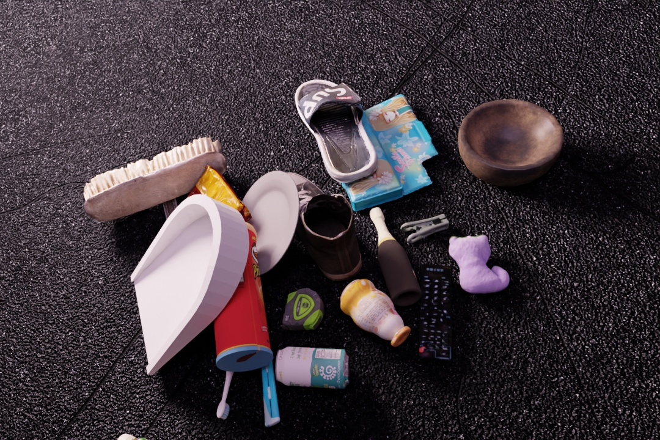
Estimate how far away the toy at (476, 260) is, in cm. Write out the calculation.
Edges: (450, 237), (507, 286)
Actual size across the view: about 11.4 cm
Size in the image = sqrt((507 - 450)^2 + (286 - 237)^2) = 75 px
Focal length: about 560 px
Depth = focal length * actual size / size in the image = 560 * 11.4 / 75 = 85.1 cm
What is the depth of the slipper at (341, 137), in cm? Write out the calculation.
Edges: (319, 79), (353, 181)
Actual size across the view: about 19.6 cm
Size in the image = sqrt((353 - 319)^2 + (181 - 79)^2) = 108 px
Depth = focal length * actual size / size in the image = 560 * 19.6 / 108 = 101.6 cm
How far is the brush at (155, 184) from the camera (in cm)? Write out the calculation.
Edges: (83, 206), (224, 156)
Actual size across the view: about 27.3 cm
Size in the image = sqrt((224 - 83)^2 + (206 - 156)^2) = 150 px
Depth = focal length * actual size / size in the image = 560 * 27.3 / 150 = 101.9 cm
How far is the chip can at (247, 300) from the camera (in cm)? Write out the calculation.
Edges: (245, 223), (265, 366)
Actual size across the view: about 21.7 cm
Size in the image = sqrt((265 - 245)^2 + (366 - 223)^2) = 144 px
Depth = focal length * actual size / size in the image = 560 * 21.7 / 144 = 84.4 cm
